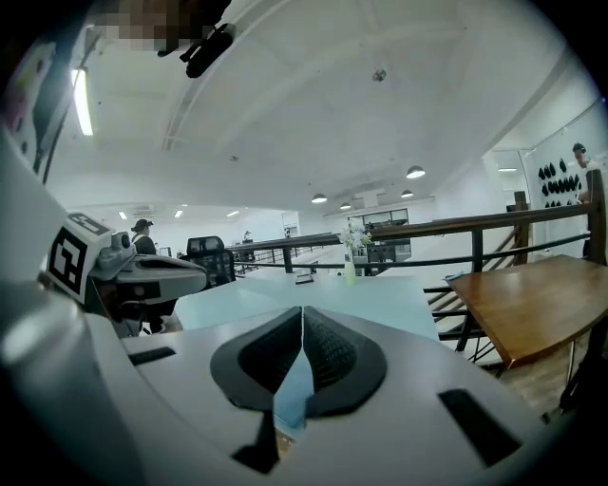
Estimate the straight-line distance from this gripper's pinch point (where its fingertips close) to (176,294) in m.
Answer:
0.136

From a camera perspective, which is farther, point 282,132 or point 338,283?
point 282,132

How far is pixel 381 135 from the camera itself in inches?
111.20

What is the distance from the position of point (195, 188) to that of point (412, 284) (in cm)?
401.3

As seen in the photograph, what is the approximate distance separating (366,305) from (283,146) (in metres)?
3.793

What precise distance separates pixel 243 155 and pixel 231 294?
3.463 metres

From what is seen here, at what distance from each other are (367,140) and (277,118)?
7.351ft

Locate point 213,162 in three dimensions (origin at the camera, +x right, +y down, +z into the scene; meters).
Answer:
(-2.097, -1.734, 2.753)

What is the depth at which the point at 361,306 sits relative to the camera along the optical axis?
1.573 ft

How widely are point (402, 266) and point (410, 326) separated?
0.567 m

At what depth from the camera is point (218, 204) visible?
340.5cm

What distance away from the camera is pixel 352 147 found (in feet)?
11.130

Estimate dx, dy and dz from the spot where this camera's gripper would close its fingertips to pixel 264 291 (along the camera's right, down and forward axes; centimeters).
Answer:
(-21.9, 25.2, 66.1)

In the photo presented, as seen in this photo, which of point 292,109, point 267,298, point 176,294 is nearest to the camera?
point 176,294

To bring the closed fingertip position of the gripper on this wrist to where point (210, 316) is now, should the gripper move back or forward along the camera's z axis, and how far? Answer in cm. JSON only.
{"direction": "forward", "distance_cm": 39.9}

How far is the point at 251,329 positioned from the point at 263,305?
61.1cm

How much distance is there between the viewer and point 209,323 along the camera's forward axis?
452 millimetres

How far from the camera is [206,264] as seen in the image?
1123 millimetres

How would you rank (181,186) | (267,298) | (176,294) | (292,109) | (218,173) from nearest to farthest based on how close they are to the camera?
1. (176,294)
2. (267,298)
3. (292,109)
4. (181,186)
5. (218,173)

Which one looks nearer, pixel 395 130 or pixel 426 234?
pixel 426 234

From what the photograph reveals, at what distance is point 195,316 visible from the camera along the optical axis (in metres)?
0.496

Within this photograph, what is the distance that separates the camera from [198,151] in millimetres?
2407

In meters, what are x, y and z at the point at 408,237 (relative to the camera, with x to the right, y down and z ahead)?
(0.619, -0.002, 0.742)

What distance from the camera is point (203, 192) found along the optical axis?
296.7 centimetres

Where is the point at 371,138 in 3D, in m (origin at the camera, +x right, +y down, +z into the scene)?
(1.686, -2.507, 2.973)

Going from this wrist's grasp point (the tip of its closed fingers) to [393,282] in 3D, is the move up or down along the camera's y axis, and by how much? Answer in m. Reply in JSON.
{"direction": "down", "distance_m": 0.165}
